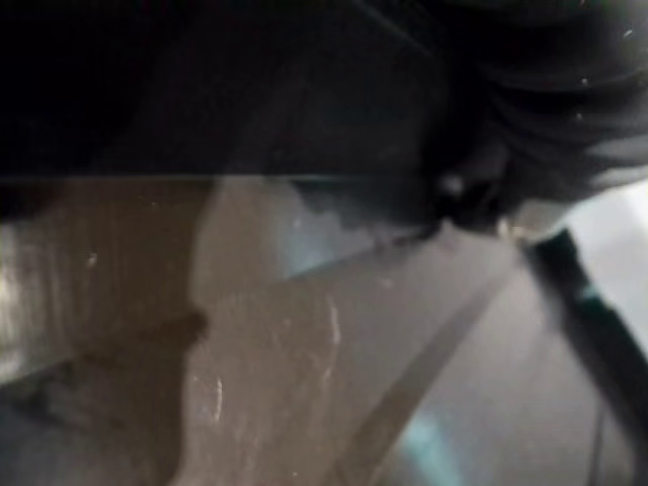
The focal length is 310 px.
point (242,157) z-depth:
0.064 m.
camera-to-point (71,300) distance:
0.042 m.
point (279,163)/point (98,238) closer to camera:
Point (98,238).
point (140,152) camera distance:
0.052 m.
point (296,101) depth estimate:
0.061 m.
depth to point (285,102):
0.060 m.
